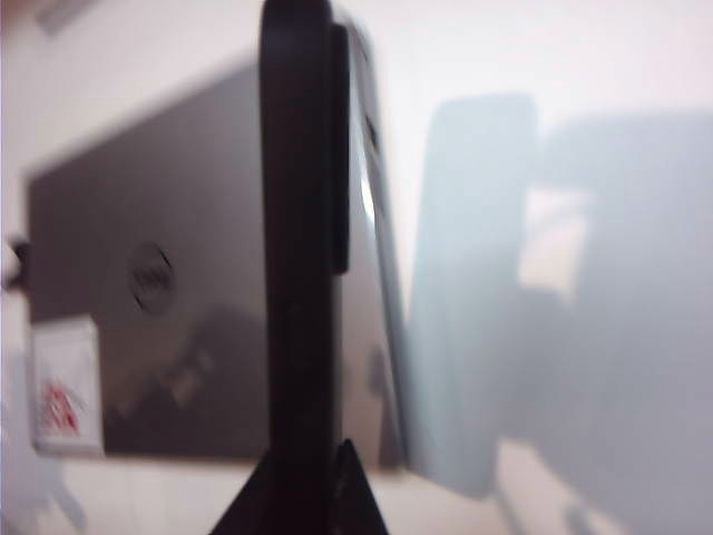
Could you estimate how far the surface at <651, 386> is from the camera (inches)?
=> Roughly 7.2 inches
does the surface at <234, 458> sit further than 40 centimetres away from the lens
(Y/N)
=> N
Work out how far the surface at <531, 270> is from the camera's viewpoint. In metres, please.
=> Roughly 0.205 metres
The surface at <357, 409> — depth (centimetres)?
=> Roughly 23.1 centimetres
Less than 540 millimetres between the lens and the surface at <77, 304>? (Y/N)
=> Y
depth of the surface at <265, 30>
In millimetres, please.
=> Roughly 62 millimetres
